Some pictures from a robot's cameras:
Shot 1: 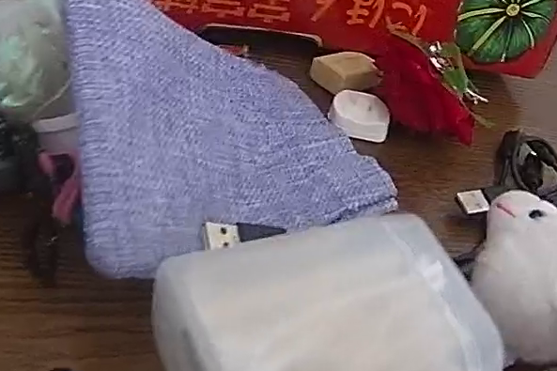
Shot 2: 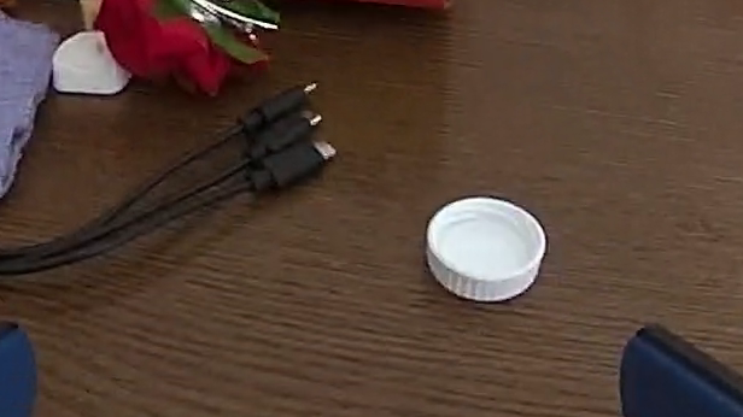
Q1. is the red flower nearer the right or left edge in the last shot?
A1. Left

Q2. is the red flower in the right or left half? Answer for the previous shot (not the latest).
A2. Right

